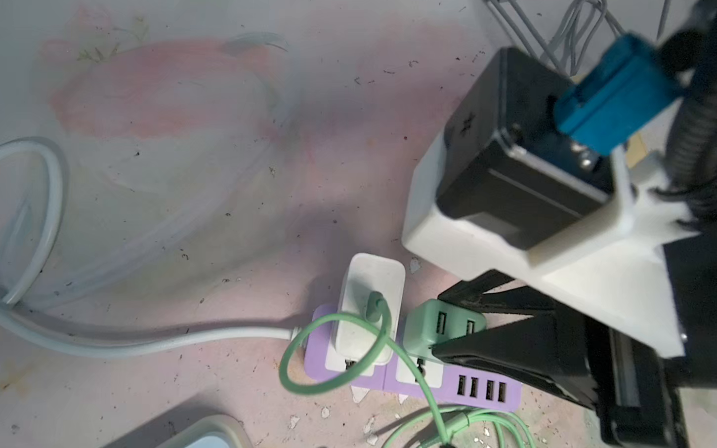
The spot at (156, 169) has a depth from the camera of eleven inches.
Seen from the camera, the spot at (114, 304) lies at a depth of ten inches.
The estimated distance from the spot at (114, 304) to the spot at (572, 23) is nineteen inches.
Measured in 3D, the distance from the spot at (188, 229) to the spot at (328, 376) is six inches.
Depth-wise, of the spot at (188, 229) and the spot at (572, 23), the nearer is the spot at (188, 229).
